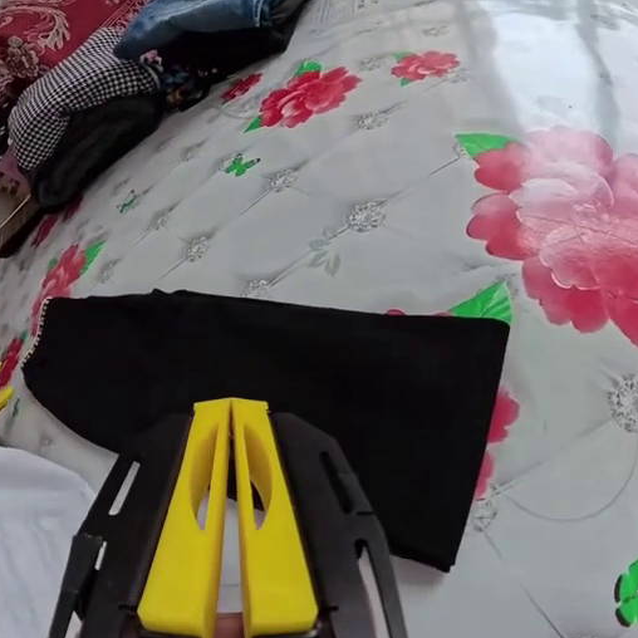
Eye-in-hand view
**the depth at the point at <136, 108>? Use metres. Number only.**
0.912

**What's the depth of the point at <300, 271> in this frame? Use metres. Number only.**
0.462

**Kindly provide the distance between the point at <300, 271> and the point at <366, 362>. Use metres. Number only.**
0.158

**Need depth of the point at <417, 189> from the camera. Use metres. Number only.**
0.449

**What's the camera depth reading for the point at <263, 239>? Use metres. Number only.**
0.521

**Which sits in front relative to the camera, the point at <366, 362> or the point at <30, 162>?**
point at <366, 362>

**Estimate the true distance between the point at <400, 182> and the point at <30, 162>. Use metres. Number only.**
1.139

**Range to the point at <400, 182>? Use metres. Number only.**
0.464

